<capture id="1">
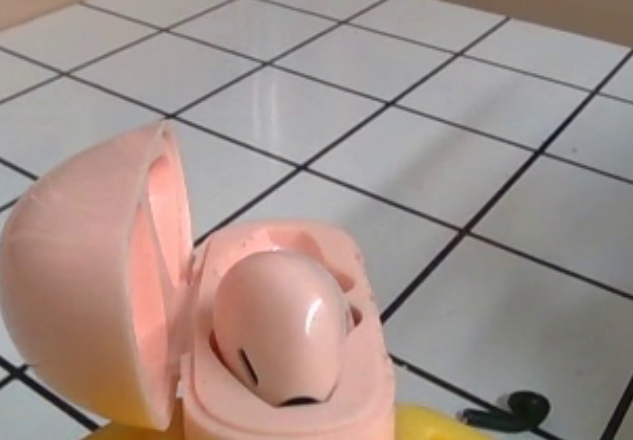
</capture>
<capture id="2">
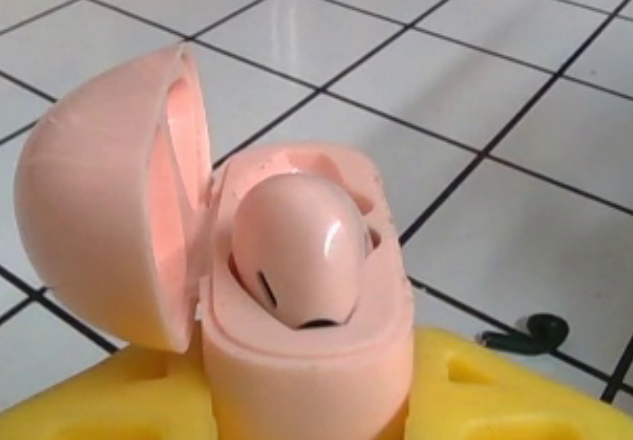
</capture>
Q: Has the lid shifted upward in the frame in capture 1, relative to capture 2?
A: No.
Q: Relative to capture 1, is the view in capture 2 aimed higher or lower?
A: Lower.
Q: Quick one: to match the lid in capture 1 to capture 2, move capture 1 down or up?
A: Up.
